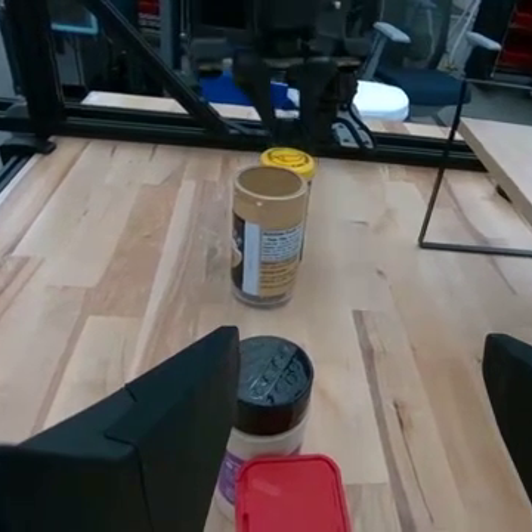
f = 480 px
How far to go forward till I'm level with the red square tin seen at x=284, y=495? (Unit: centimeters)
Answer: Roughly 6.5 cm ahead of the tips.
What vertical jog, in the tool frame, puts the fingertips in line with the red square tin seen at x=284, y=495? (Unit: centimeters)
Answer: You'd move 11.0 cm down.
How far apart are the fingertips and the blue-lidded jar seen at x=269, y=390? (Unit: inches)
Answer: 4.6 in, roughly.
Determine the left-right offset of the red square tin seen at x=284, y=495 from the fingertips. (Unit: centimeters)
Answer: 2.6 cm left, roughly.
